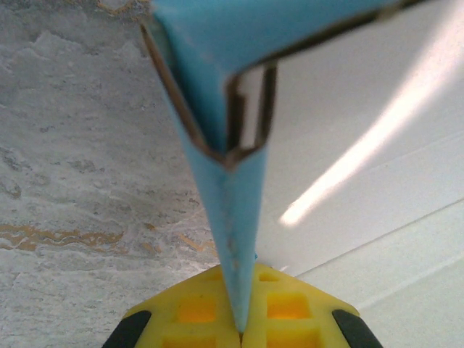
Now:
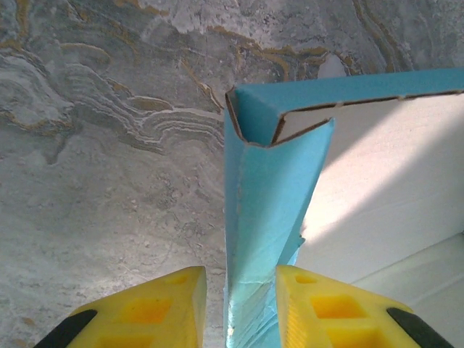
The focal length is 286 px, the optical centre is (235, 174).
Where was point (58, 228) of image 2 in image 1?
[163, 131]
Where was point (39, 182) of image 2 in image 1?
[137, 79]
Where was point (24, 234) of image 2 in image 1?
[131, 139]
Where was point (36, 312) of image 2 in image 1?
[155, 218]
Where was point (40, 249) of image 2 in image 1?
[149, 155]
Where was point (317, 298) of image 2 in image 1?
on the gripper
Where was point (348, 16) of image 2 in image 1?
out of view
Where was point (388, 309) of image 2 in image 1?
on the gripper
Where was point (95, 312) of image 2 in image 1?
on the gripper
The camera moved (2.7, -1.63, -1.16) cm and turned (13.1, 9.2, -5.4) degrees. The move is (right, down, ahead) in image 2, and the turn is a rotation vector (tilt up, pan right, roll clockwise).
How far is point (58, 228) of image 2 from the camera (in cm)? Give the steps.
In image 1: (163, 131)
Lens distortion: small
Corrected for the turn = (163, 131) rotated by (-13.1, -9.2, 5.4) degrees = (114, 187)
Parallax in x = 114 − 58 = 56 px
Pixels from centre = 114 − 235 = -121 px
Depth = (focal length × move right − pixels from centre × move ahead) ÷ parallax = (286 × 2.7 − (-121) × (-1.16)) ÷ 56 = (772.2 − 140.36) ÷ 56 = 631.84 ÷ 56 = 11.3 cm
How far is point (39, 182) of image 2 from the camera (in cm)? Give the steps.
In image 1: (137, 79)
Lens distortion: small
Corrected for the turn = (137, 79) rotated by (-13.1, -9.2, 5.4) degrees = (96, 133)
Parallax in x = 96 − 39 = 57 px
Pixels from centre = 96 − 235 = -139 px
Depth = (focal length × move right − pixels from centre × move ahead) ÷ parallax = (286 × 2.7 − (-139) × (-1.16)) ÷ 57 = (772.2 − 161.24) ÷ 57 = 610.96 ÷ 57 = 10.7 cm
